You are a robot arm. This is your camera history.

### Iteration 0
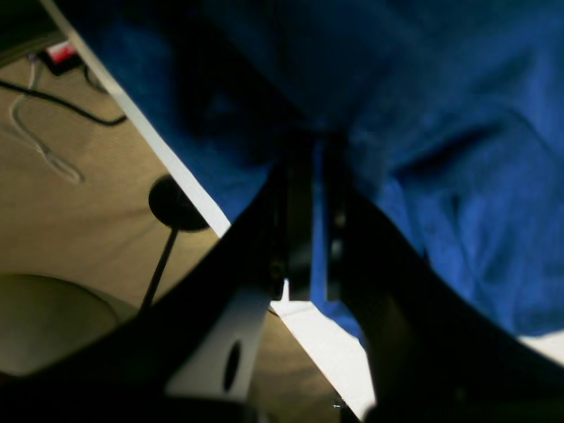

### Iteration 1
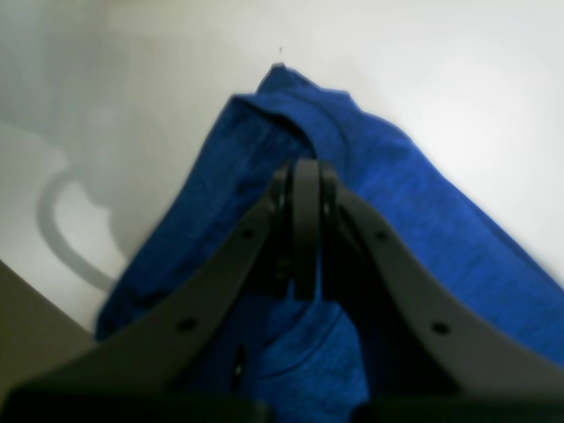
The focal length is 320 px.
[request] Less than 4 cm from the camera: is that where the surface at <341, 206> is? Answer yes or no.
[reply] no
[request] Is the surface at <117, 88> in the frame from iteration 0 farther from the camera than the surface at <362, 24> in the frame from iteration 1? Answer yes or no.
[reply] no
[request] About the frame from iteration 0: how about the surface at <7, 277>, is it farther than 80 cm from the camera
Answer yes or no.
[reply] yes
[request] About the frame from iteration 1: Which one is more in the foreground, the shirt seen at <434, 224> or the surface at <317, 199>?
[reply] the surface at <317, 199>
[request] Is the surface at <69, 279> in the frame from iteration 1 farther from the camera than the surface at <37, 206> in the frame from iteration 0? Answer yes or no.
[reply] no
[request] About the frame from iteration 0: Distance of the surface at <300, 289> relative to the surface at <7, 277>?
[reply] ~152.7 cm
